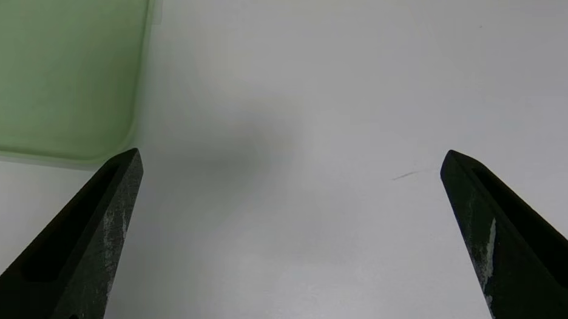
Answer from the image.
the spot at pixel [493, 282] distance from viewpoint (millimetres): 94
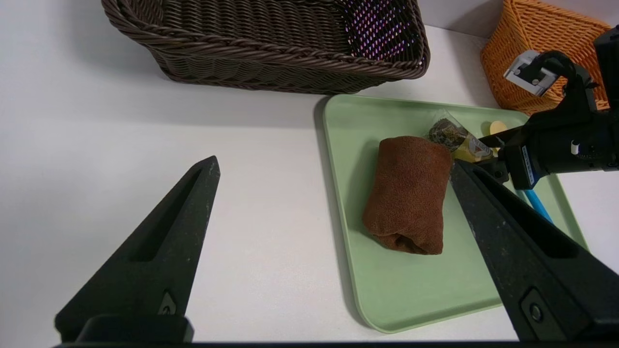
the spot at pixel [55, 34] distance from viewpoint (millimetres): 297
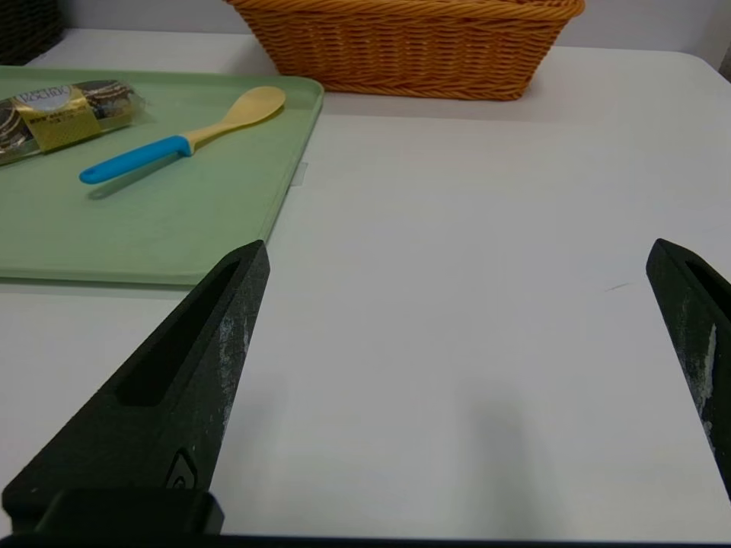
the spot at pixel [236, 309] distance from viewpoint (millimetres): 98
